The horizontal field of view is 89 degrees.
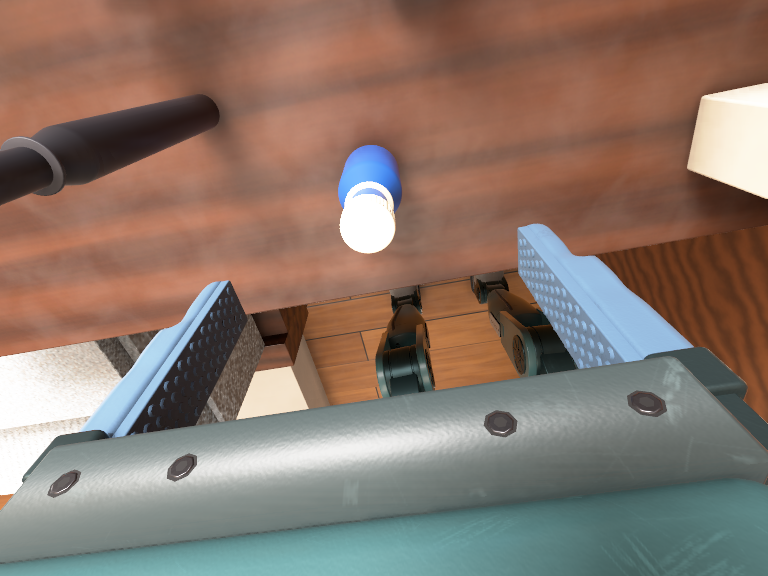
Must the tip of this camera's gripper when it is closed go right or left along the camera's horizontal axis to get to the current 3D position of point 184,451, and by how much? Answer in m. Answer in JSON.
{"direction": "left", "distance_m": 0.029}

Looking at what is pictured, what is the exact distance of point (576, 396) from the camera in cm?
5.9

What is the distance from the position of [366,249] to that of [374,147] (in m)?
0.101

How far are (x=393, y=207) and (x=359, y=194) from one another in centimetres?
2.3

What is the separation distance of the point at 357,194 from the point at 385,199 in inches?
0.61

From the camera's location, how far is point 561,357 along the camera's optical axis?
670mm

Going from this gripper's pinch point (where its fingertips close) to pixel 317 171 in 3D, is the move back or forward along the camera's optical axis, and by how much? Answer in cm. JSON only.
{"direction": "forward", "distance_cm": 13.2}

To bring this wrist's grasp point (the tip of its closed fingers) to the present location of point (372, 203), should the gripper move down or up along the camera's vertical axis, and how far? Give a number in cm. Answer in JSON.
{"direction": "up", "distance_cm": 3.6}

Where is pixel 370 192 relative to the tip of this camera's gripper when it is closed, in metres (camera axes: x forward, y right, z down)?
(0.055, -0.003, -0.047)

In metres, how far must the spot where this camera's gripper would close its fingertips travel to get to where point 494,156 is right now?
0.177

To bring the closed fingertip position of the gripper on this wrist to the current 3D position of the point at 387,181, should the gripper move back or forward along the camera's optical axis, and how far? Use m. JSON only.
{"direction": "forward", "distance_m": 0.074}

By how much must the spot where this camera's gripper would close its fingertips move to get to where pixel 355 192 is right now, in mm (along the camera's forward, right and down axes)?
(64, -12, -49)

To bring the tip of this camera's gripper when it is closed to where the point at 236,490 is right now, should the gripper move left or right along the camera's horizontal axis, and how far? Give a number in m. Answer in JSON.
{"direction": "left", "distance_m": 0.018}

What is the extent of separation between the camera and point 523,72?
253 mm

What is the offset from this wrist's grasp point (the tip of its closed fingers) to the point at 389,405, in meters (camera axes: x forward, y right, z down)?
(-0.088, 0.005, 0.024)

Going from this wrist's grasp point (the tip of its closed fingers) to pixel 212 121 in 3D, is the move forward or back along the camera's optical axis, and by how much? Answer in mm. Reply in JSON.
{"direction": "forward", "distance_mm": 100}

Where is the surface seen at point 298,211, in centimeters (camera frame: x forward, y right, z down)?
(30.0, -6.6, -5.9)

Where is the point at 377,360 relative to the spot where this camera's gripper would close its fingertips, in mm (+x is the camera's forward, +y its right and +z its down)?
(572, -8, 140)

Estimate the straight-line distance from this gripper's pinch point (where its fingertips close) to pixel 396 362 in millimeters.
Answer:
579

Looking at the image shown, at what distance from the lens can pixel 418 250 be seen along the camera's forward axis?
0.318 meters
